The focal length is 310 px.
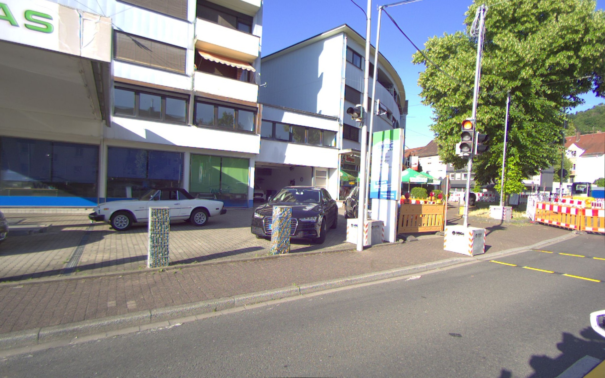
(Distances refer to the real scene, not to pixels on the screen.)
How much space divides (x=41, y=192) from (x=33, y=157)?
148 centimetres

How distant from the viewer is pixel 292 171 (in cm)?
2444

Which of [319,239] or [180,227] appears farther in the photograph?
[180,227]

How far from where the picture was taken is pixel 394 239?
8.43 meters

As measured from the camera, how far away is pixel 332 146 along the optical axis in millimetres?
21328

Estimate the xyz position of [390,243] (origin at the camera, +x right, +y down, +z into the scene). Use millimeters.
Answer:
(2270, 1309, 8173)

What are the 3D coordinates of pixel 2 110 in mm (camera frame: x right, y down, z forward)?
(-11683, -3016, 11994)

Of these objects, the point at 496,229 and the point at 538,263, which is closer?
the point at 538,263

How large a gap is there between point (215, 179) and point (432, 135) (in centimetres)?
1246

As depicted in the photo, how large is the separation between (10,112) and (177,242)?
417 inches

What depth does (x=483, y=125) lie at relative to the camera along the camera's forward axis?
16.4 metres

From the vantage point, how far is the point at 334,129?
70.5 ft

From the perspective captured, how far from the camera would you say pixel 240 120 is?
19.5m

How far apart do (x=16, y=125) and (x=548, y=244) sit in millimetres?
19355

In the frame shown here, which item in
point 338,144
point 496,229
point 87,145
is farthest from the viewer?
point 338,144

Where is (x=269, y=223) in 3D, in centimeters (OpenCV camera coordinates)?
(-84, 75, 739)

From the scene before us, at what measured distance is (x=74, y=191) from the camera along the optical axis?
1384cm

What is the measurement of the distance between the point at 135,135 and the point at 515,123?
1885 centimetres

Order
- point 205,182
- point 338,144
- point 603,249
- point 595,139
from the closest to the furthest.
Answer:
point 603,249 → point 205,182 → point 338,144 → point 595,139

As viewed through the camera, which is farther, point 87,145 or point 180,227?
point 87,145

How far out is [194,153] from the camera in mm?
16621

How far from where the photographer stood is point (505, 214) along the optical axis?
1505 cm

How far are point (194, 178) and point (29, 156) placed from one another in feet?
22.1
